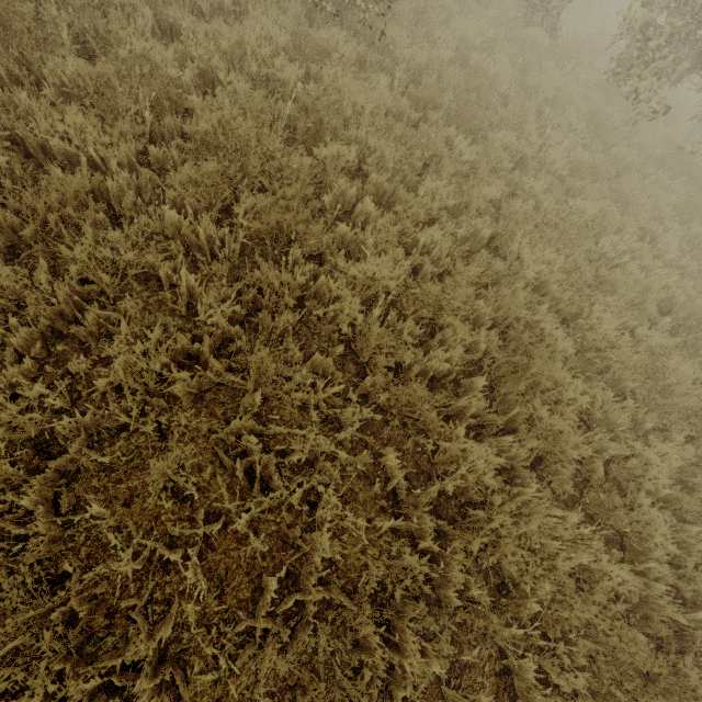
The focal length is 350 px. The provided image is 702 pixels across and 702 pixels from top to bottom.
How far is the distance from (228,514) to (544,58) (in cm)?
1132

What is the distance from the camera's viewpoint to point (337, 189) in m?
4.00

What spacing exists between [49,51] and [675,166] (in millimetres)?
11061

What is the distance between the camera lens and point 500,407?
148 inches

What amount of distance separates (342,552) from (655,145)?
947cm

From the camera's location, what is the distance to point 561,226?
490 centimetres

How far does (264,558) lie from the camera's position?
2.55 meters

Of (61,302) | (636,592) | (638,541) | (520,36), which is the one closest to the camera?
(61,302)

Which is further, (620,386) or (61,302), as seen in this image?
(620,386)

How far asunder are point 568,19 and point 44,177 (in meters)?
12.9

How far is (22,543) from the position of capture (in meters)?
2.12

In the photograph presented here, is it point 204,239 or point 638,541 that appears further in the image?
point 638,541

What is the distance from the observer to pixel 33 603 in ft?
6.36

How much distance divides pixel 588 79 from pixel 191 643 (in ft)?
38.6

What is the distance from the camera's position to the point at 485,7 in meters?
8.21

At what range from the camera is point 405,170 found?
4.80 metres

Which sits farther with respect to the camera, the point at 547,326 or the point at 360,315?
the point at 547,326

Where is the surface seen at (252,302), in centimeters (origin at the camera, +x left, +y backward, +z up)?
(95, -340, 47)

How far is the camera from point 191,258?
3395mm

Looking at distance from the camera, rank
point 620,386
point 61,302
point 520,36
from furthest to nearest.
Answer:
point 520,36, point 620,386, point 61,302

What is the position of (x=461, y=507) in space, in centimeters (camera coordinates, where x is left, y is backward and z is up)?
(-100, -319, -142)

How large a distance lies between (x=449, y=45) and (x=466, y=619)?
8.65m

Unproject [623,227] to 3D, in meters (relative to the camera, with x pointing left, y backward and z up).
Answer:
(-4.62, -5.95, 2.09)
